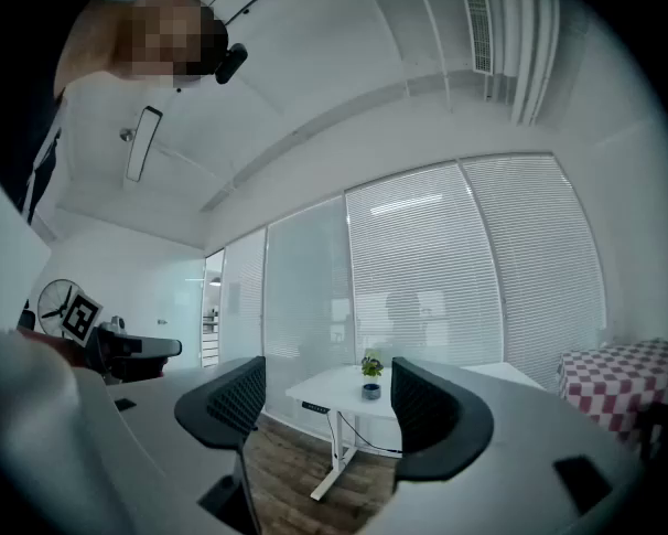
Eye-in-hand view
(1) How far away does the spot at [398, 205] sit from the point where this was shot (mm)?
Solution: 1229 mm
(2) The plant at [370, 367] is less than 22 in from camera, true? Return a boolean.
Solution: False
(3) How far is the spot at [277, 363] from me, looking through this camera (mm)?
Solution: 1454 mm
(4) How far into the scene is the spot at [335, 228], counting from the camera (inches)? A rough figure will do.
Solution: 57 in
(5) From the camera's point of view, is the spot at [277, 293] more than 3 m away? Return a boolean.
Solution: False
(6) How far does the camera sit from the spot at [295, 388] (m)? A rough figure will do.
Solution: 0.74 m
